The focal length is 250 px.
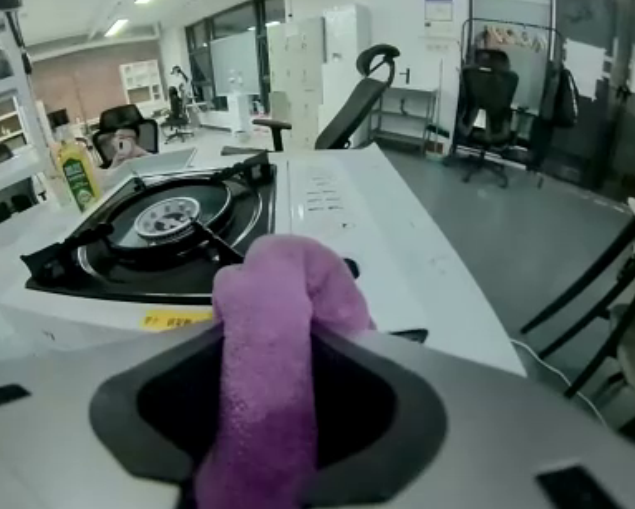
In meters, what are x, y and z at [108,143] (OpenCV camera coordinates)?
(-1.526, -0.760, 1.318)

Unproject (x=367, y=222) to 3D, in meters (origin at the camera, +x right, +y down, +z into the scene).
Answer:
(0.041, -0.025, 0.206)

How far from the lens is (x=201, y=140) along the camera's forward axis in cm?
407.1

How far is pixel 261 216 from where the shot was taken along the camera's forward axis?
21.7 centimetres

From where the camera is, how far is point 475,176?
2.28 m

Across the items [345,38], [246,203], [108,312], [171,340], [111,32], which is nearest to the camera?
[171,340]

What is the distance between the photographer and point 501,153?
234.5 centimetres

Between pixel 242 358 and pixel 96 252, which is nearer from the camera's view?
pixel 242 358

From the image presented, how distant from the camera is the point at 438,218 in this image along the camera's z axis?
5.940ft

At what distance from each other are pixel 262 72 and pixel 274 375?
191.66 inches

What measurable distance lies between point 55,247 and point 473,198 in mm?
2463

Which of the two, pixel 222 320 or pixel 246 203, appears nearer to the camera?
pixel 222 320

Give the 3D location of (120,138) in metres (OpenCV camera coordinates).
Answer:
(-1.349, -0.753, 1.261)

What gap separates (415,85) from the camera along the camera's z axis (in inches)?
94.05

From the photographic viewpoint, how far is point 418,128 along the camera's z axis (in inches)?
103.54

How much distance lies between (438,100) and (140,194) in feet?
10.11

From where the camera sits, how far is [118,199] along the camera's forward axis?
238 mm

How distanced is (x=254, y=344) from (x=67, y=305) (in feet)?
0.53

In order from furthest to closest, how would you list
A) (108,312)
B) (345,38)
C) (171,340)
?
(345,38), (108,312), (171,340)

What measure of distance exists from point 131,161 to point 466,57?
308.9cm

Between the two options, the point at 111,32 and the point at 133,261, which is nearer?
the point at 133,261

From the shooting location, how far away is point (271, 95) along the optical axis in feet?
9.59

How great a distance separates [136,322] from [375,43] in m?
3.39
